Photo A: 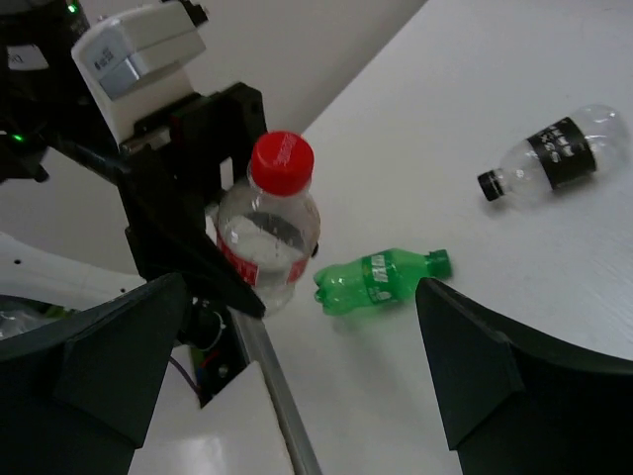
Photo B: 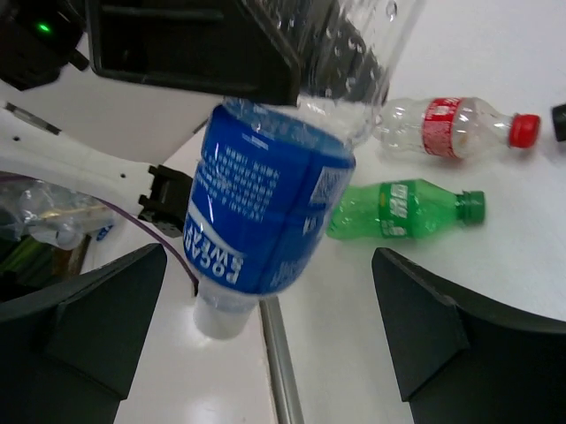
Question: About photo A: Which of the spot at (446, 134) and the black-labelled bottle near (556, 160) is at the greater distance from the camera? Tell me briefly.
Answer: The more distant is the spot at (446, 134).

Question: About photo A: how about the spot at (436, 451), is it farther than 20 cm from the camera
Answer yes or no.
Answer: yes

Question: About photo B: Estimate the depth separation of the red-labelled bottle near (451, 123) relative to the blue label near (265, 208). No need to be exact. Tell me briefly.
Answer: I'd say 19 cm.

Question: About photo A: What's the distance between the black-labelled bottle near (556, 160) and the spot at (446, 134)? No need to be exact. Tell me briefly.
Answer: ~19 cm

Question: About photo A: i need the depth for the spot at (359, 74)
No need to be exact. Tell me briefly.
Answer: The camera is 76 cm from the spot at (359, 74).

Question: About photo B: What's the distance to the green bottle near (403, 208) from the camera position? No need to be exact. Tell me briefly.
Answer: It's about 34 cm away.

